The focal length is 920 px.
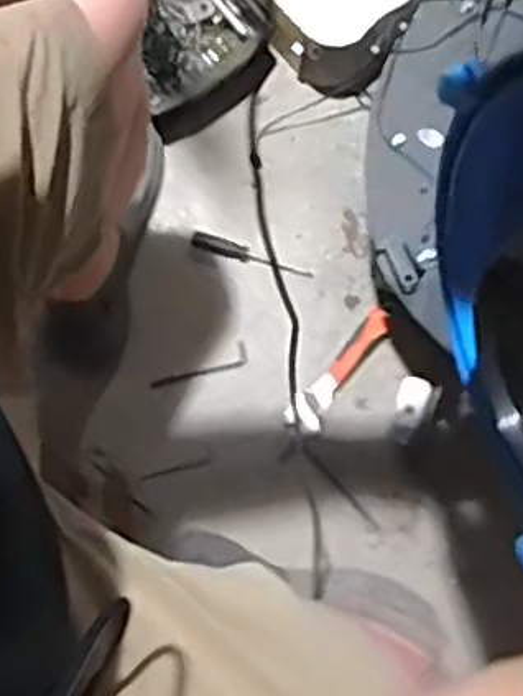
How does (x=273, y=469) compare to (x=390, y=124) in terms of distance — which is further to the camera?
(x=273, y=469)

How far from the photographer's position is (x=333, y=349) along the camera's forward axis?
102.3cm

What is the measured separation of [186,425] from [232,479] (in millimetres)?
80

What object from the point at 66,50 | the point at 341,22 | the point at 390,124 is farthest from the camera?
the point at 341,22

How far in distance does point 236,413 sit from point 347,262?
8.44 inches

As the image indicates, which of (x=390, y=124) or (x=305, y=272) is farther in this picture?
(x=305, y=272)

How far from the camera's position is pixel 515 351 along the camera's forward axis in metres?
0.464

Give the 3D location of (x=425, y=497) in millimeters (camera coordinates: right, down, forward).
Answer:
(177, 161, 1026)

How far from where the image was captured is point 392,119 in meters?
0.903

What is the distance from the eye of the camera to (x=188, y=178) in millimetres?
1063

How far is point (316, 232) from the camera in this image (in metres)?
1.066

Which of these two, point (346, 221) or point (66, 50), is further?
point (346, 221)

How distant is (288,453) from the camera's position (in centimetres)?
103.0

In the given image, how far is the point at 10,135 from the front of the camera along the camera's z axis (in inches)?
21.05

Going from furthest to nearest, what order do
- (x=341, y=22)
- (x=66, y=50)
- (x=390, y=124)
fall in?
(x=341, y=22)
(x=390, y=124)
(x=66, y=50)

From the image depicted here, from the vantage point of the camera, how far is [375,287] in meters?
1.039

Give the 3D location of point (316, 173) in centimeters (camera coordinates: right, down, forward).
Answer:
(6.5, -20.5, 107.2)

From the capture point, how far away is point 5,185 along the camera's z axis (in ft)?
1.783

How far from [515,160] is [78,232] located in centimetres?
31.4

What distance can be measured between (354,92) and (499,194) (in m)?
0.604

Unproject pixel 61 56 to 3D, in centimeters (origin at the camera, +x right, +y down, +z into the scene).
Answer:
(-11.8, -17.1, 52.8)

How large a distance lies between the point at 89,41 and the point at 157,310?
0.521m
